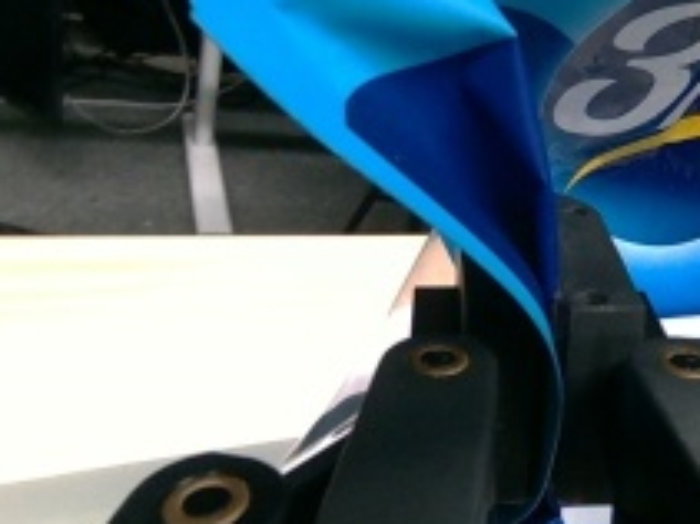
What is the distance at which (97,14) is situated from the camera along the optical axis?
190.7cm

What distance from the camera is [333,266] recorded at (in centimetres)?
45.2

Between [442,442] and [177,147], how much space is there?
1.771 meters

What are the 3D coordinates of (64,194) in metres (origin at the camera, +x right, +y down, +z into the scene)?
(-0.559, -0.138, 1.547)

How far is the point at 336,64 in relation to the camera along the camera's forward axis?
71mm

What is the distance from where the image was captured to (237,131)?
187.2 cm

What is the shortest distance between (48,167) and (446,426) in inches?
65.84

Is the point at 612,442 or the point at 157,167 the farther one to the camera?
the point at 157,167

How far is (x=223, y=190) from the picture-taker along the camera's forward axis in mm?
1608

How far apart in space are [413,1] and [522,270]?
31mm

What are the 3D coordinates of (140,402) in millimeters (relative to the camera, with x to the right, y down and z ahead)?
(-91, 63, 342)

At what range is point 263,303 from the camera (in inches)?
16.20

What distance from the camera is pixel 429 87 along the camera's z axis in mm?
75

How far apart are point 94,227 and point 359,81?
4.889ft

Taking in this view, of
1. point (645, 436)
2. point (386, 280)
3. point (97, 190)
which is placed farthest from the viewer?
point (97, 190)

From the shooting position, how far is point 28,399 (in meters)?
0.336

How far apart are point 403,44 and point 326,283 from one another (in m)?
0.365

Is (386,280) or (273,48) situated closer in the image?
(273,48)

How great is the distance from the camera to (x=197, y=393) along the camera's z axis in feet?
1.154

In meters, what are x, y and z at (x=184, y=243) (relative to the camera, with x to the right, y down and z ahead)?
(-0.095, -0.011, 0.444)

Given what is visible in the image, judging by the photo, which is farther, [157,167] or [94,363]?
[157,167]

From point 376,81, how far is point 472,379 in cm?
3.2

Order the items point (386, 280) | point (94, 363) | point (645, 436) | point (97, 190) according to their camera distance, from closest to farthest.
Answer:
point (645, 436)
point (94, 363)
point (386, 280)
point (97, 190)
